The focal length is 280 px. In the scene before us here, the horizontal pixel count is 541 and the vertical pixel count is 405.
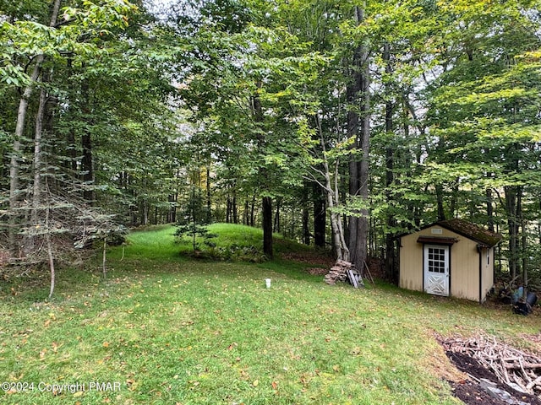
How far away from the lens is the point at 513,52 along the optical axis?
820 cm

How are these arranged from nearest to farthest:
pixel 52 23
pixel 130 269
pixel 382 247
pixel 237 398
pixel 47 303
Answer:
1. pixel 237 398
2. pixel 47 303
3. pixel 52 23
4. pixel 130 269
5. pixel 382 247

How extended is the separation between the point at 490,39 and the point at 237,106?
8175 millimetres

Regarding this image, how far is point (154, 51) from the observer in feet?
17.5

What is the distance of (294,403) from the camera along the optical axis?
123 inches

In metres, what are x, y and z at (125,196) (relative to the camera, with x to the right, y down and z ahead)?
(-4.41, -0.19, 8.41)

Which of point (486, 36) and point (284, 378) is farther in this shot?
point (486, 36)

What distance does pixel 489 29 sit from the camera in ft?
28.8

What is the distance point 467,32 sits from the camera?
8.91m

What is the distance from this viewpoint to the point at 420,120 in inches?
432

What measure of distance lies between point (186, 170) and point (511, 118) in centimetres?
1951

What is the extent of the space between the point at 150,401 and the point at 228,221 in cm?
2224

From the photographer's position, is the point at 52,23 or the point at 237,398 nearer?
the point at 237,398

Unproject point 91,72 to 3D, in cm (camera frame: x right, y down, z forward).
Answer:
(-357, -259, 552)

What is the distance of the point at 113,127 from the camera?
304 inches

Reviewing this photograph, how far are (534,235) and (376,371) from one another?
34.6ft

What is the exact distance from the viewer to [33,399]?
2848 millimetres

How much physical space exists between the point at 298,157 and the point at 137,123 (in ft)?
18.2

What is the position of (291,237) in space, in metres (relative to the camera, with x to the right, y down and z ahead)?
(1.67, 2.83, 22.36)

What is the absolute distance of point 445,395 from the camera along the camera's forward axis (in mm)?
3449

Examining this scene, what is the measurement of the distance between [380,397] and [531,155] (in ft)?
28.0

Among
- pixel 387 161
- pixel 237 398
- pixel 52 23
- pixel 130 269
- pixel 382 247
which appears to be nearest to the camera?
pixel 237 398
